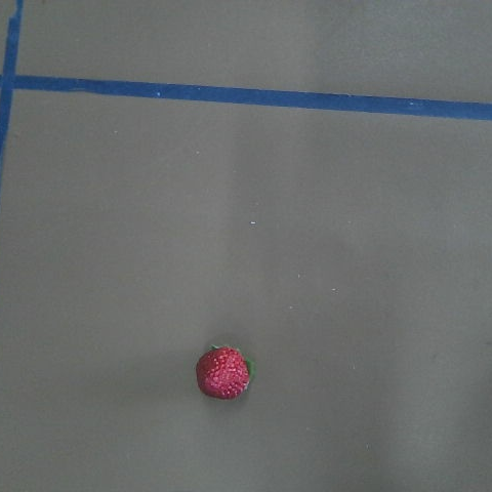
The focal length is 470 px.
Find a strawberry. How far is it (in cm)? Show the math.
Pixel: (223, 373)
Endpoints: (197, 365), (249, 380)
Size in pixels = sqrt((249 - 197)^2 + (380 - 365)^2) = 54 px
Real size ≈ 3.3 cm
Depth = focal length * real size / size in pixels = 470 * 3.3 / 54 = 28.7 cm
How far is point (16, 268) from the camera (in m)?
0.33
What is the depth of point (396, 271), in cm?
29.2
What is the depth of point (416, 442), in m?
0.29
